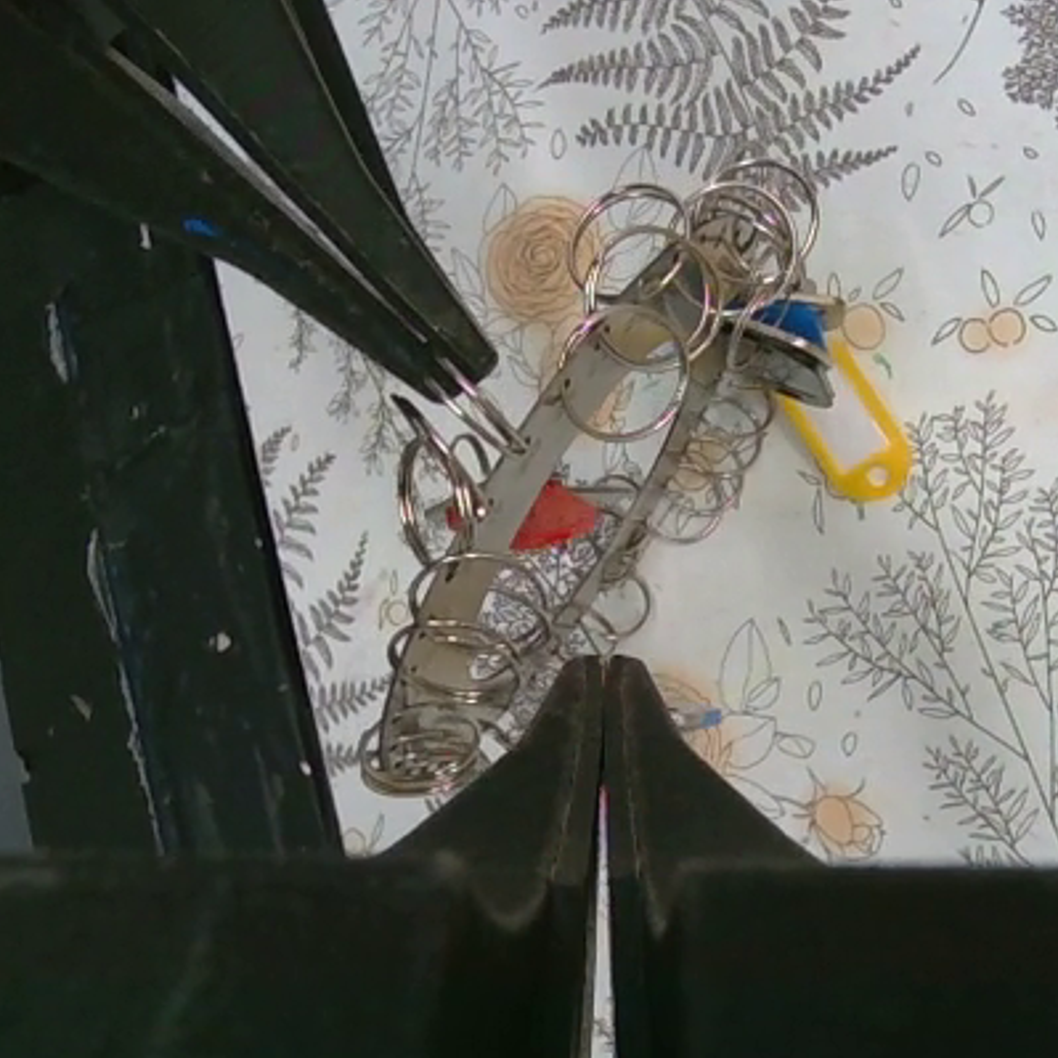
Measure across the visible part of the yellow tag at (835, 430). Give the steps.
Actual size ~ 2.2 cm
Endpoints: (808, 448), (880, 403)
Apparent size = sqrt((880 - 808)**2 + (448 - 403)**2) = 85 px
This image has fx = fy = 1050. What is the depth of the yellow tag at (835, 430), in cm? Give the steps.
Depth = focal length * actual size / apparent size = 1050 * 2.2 / 85 = 27.2 cm
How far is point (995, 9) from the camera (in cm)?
27.5
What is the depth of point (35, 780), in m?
0.37
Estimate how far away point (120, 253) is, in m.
0.37
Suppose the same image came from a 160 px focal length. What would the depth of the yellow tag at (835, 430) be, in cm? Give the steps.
Depth = focal length * actual size / apparent size = 160 * 2.2 / 85 = 4.1 cm
